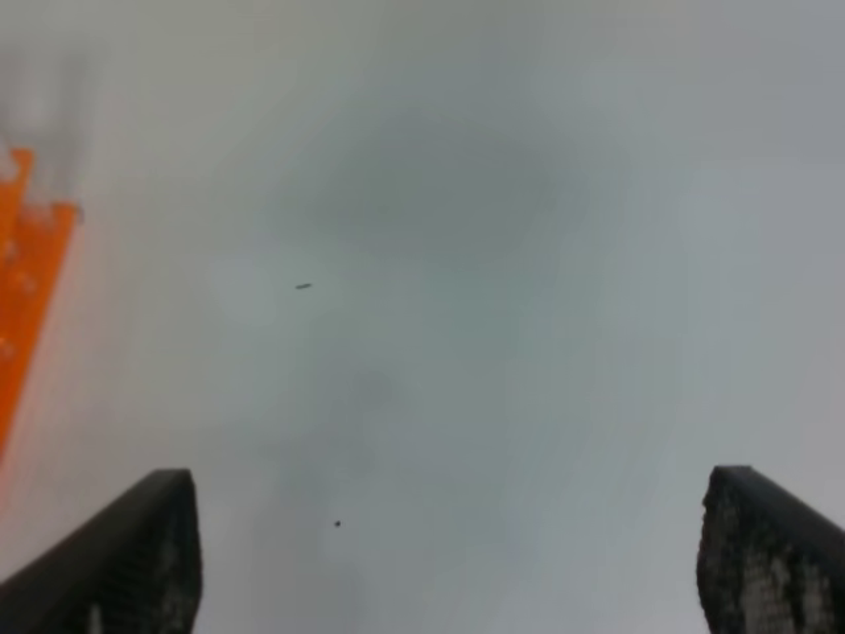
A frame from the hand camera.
Prompt: Distance from the end of the fingers to the rack at (27, 289), please. Use m.
Response: 0.318

